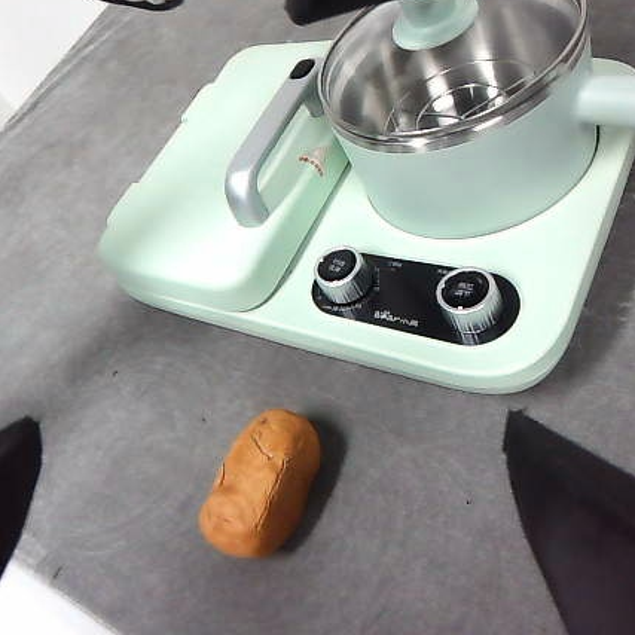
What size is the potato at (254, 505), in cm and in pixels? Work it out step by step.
True size ~ 8.9 cm
Edges: (231, 556), (296, 415)
Size in the image = sqrt((296 - 231)**2 + (556 - 415)**2) = 155 px
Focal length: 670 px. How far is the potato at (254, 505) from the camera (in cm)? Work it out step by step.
Distance = focal length * true size / size in the image = 670 * 8.9 / 155 = 38.5 cm
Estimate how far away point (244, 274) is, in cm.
44.7
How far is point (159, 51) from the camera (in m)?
0.90
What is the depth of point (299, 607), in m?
0.39
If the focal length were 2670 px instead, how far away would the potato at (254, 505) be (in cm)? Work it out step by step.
Distance = focal length * true size / size in the image = 2670 * 8.9 / 155 = 153.3 cm
